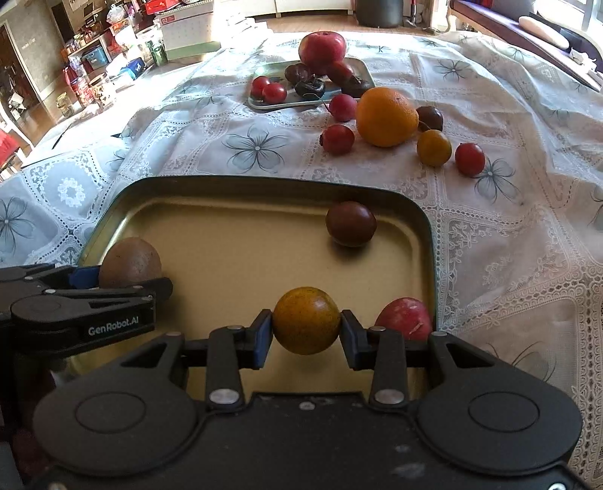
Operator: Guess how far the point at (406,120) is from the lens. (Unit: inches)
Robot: 10.1 inches.
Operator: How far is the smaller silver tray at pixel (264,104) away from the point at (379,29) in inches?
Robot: Looks like 81.7 inches.
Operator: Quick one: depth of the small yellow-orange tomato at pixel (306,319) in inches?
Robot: It's about 4.7 inches away.
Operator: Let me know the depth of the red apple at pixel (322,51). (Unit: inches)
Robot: About 13.6 inches.
